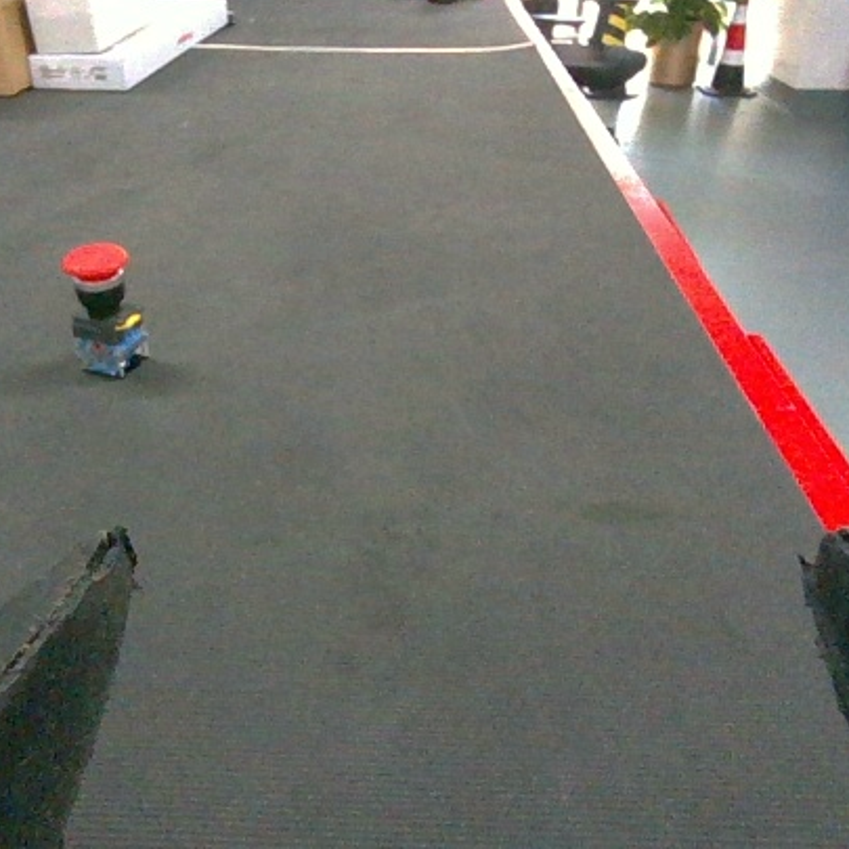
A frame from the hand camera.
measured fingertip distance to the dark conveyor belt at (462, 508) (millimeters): 340
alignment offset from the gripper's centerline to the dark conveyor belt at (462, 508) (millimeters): right: 24, down: 212
